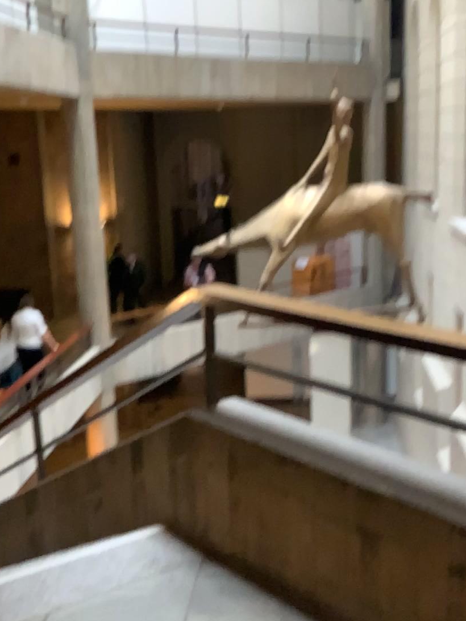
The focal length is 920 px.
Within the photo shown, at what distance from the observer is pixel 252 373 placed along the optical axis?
3242 millimetres

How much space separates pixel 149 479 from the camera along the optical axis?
376 centimetres

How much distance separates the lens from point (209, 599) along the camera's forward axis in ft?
9.41

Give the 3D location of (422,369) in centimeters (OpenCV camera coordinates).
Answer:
(53, 16, 253)

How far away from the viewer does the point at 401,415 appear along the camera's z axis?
2.64 m

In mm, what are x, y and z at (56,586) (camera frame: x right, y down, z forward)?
(-577, 902, 2977)

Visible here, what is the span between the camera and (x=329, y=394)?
2.94 m

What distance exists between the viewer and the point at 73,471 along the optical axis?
4.39 m

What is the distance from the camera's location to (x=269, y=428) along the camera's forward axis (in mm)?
3016

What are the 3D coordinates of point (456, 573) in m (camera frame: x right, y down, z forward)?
(0.59, 0.69, 2.38)

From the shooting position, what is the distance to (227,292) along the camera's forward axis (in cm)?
328

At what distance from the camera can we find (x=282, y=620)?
2726 millimetres
